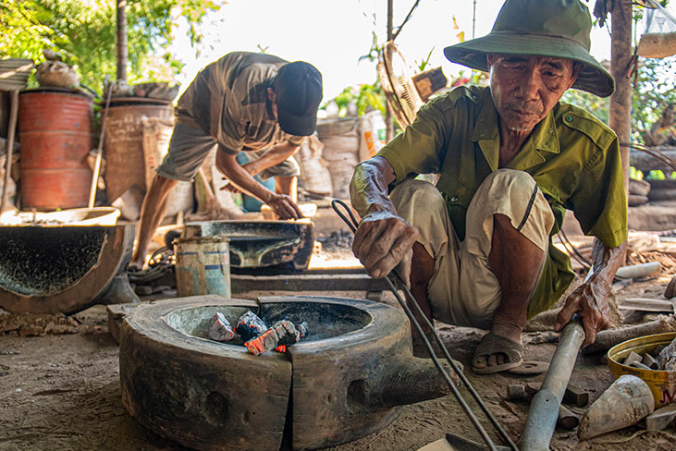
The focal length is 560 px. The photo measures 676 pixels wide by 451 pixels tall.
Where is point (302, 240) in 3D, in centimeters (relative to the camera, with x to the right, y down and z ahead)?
(-24, 10, 376)

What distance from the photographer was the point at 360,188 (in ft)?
6.63

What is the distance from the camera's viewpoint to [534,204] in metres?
2.02

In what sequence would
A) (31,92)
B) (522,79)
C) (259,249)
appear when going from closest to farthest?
(522,79) < (259,249) < (31,92)

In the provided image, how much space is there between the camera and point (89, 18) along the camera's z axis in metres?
10.8

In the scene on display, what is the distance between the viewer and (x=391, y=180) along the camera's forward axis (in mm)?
2219

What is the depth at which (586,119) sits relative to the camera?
7.12 feet

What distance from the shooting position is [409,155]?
2249 mm

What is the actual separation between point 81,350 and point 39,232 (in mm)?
899

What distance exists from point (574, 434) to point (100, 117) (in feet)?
24.2

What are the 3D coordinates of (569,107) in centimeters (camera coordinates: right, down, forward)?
(88, -45, 220)

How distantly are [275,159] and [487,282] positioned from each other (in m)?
2.72

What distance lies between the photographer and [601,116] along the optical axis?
38.9 feet

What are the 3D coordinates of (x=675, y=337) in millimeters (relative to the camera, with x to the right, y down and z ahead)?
(1170, 391, 1998)

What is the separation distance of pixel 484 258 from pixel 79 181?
6.40m

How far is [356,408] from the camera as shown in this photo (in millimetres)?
1500

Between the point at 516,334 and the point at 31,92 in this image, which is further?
the point at 31,92

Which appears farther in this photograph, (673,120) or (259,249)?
(673,120)

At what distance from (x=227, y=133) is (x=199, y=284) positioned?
60.9 inches

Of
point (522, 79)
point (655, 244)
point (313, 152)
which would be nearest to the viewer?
point (522, 79)

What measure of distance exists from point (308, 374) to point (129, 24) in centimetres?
1338

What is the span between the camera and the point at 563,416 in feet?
5.41

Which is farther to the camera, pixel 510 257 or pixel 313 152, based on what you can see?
pixel 313 152
